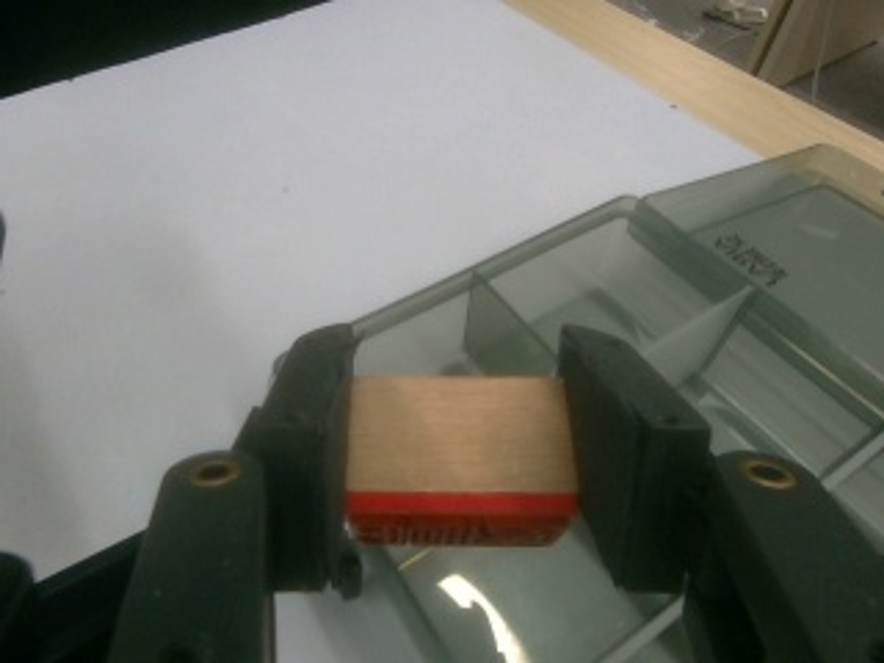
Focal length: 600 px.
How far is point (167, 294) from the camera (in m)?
0.223
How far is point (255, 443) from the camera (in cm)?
7.0
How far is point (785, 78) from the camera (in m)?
1.525
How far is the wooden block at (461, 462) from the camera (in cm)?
8.6
